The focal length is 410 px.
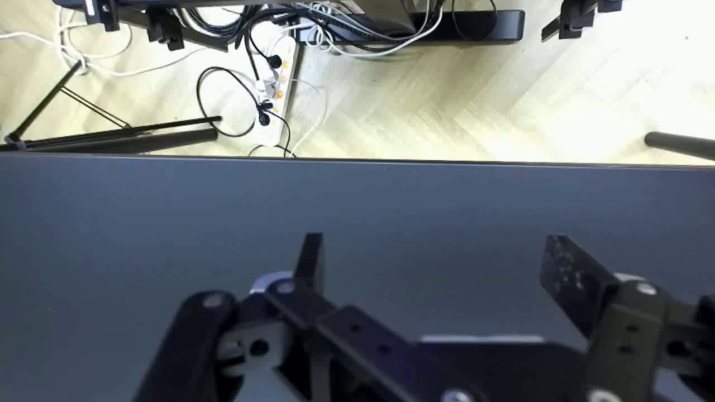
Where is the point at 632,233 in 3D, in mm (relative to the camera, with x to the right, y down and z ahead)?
(270, 30, 407)

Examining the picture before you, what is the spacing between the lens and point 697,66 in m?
1.069

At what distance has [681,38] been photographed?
106.3cm

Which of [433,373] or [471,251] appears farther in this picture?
[471,251]

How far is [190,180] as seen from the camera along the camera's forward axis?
494 mm

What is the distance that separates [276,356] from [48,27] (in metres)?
2.046

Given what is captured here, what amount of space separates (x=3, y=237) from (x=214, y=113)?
99.9 centimetres

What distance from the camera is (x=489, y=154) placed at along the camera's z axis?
1.247 meters

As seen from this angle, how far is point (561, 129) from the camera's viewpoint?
46.48 inches

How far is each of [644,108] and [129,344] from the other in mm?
1308

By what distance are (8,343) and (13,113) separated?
157.3 centimetres

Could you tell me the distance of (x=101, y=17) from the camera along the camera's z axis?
47.7 centimetres

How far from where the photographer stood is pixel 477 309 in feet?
1.504

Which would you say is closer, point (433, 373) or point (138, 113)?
point (433, 373)

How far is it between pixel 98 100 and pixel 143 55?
0.283m

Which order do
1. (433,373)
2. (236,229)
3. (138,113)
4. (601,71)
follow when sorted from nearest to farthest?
(433,373) < (236,229) < (601,71) < (138,113)

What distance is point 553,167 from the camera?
408mm

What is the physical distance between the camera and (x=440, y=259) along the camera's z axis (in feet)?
1.489

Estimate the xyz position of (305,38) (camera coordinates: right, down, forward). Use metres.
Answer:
(-0.172, -0.517, 1.290)

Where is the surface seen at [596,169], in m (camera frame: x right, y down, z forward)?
(0.231, -0.033, 0.401)

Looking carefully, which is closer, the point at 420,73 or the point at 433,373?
the point at 433,373

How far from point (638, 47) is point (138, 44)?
5.334 feet

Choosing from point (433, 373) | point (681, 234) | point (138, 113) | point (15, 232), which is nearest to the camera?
point (433, 373)
